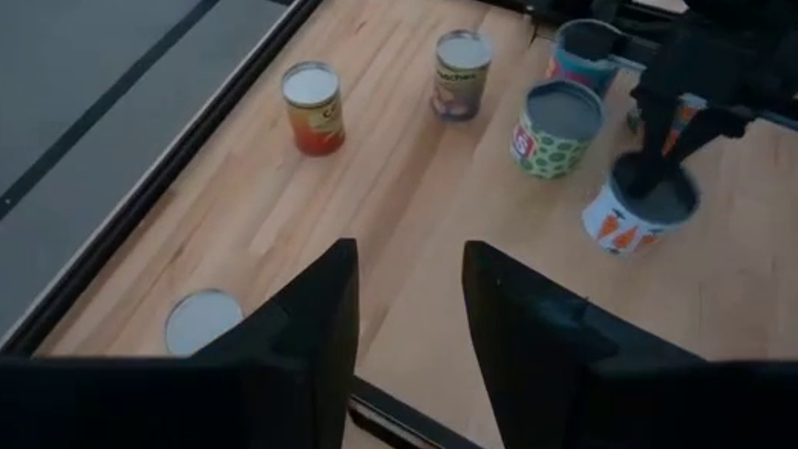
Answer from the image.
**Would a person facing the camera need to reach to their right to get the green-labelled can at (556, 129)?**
no

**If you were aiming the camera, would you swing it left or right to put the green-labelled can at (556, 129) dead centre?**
right

